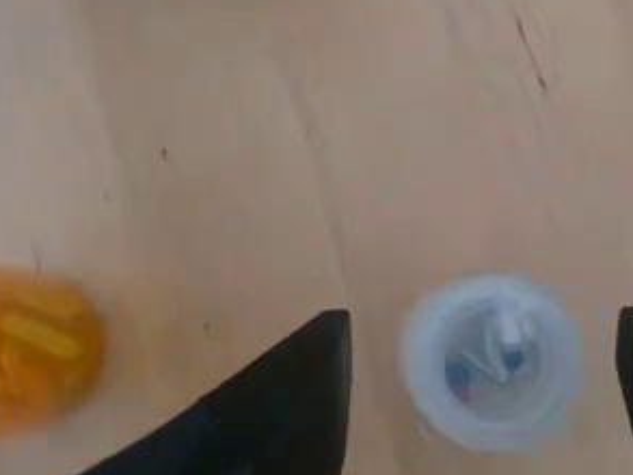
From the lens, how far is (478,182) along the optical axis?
18.2 centimetres

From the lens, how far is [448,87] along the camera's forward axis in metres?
0.18

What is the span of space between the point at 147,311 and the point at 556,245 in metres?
0.11

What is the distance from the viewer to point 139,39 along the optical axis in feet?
0.64

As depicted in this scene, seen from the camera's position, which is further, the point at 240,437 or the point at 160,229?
the point at 160,229

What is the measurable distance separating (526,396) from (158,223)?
109 mm

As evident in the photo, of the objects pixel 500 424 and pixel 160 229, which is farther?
pixel 160 229

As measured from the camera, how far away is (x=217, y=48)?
7.57 inches

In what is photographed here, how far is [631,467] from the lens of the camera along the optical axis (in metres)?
0.17

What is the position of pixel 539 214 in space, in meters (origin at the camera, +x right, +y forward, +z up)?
(0.059, 0.179, 0.006)

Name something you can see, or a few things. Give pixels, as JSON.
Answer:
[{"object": "small clear bottle", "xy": [489, 361]}]

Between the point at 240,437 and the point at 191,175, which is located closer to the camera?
the point at 240,437

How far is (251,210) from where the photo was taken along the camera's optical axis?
187 millimetres

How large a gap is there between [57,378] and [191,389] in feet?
0.10

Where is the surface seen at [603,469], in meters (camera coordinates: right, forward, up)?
(0.074, 0.172, -0.060)

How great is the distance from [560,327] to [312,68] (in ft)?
0.34

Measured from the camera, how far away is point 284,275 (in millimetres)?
185

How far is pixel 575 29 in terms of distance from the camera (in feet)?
0.60
